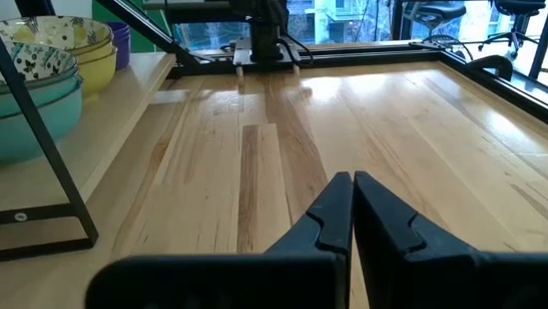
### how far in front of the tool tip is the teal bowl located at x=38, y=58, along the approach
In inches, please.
8.7 in.

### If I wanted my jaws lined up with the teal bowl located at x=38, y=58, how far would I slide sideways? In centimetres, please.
Left by 28.5 cm.

